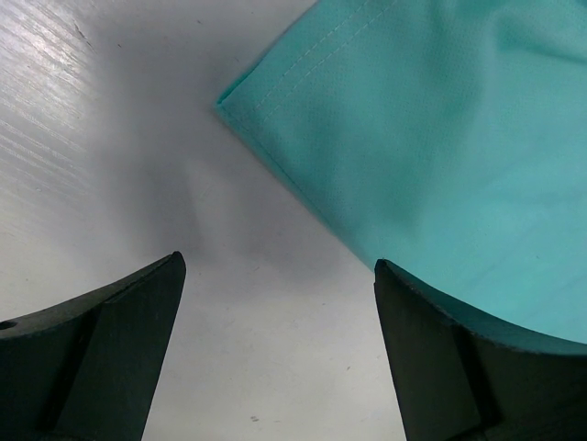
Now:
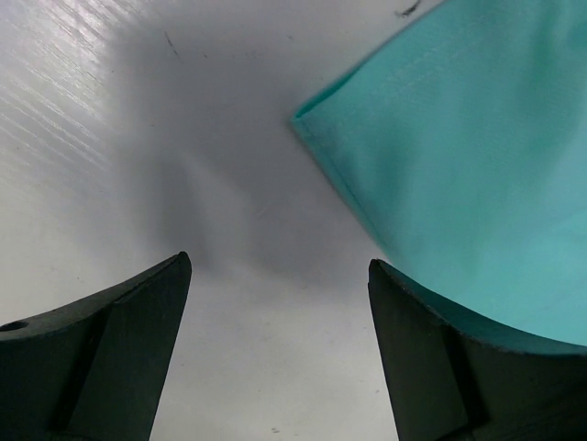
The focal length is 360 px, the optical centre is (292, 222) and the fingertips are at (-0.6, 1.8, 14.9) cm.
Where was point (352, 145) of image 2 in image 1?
[275, 125]
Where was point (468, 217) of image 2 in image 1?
[400, 187]
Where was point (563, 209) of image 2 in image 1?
[486, 171]
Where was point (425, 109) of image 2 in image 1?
[339, 86]
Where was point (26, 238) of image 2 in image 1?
out of view
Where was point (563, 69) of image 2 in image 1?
[458, 37]
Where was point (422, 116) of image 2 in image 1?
[337, 92]
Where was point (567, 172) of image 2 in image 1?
[482, 134]
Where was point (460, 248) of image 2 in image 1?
[400, 219]
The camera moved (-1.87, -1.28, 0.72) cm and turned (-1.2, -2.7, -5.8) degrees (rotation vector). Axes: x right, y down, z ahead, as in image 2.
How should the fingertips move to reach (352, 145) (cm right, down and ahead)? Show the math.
Match in image 1: (275, 125)
Lens distortion: small
With the camera's turn undone = (275, 125) rotated by (1.2, 2.7, 5.8) degrees = (302, 117)
Parallax in x = 302 - 352 = -50 px
Pixels from centre = 302 - 292 = 10 px
Depth = (focal length × move right - pixels from centre × move ahead) / parallax = (360 × (-1.87) - 10 × 0.72) / (-50) = (-673.2 - 7.2) / (-50) = -680.4 / (-50) = 13.6 cm
Right of the camera = (x - centre x) × depth / focal length = (352 - 292) × 13.6 / 360 = 2.3 cm
Down from the camera = (y - centre y) × depth / focal length = (145 - 222) × 13.6 / 360 = -2.9 cm
From the fingertips = (right, down, depth) - fingertips = (2.3, -2.9, 13.6) - (-0.6, 1.8, 14.9) = (2.9, -4.7, -1.3) cm
Is that point where the fingertips would close? no
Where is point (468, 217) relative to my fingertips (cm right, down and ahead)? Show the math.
Match in image 1: (400, 187)
Lens distortion: small
With the camera's turn undone = (400, 187) rotated by (1.2, 2.7, 5.8) degrees = (422, 191)
Parallax in x = 422 - 468 = -46 px
Pixels from centre = 422 - 292 = 130 px
Depth = (focal length × move right - pixels from centre × move ahead) / parallax = (360 × (-1.87) - 130 × 0.72) / (-46) = (-673.2 - 93.6) / (-46) = -766.8 / (-46) = 16.7 cm
Right of the camera = (x - centre x) × depth / focal length = (468 - 292) × 16.7 / 360 = 8.2 cm
Down from the camera = (y - centre y) × depth / focal length = (217 - 222) × 16.7 / 360 = -0.2 cm
From the fingertips = (right, down, depth) - fingertips = (8.2, -0.2, 16.7) - (-0.6, 1.8, 14.9) = (8.8, -2.0, 1.8) cm
Is that point where the fingertips would close? no
